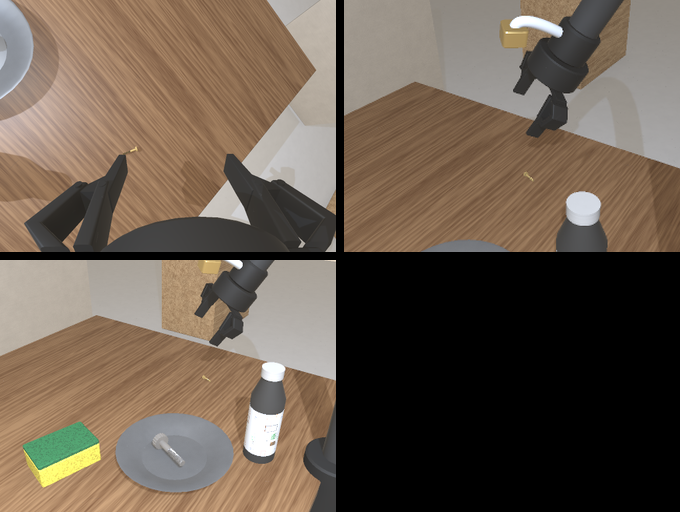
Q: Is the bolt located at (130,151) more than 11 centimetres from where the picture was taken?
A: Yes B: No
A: A: Yes
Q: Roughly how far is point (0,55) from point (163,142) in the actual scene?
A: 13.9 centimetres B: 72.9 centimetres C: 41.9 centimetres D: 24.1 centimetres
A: D: 24.1 centimetres
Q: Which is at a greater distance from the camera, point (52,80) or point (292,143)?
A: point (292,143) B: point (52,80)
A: A: point (292,143)
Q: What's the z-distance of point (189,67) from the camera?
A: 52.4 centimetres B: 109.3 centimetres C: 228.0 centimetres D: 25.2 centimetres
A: D: 25.2 centimetres
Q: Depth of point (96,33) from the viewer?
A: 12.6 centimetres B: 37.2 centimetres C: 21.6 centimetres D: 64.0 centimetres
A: C: 21.6 centimetres
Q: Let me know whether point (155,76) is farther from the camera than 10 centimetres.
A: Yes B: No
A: A: Yes
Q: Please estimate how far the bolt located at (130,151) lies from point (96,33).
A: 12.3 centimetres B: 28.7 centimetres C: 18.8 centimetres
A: C: 18.8 centimetres
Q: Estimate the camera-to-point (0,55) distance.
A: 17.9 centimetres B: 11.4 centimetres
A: A: 17.9 centimetres
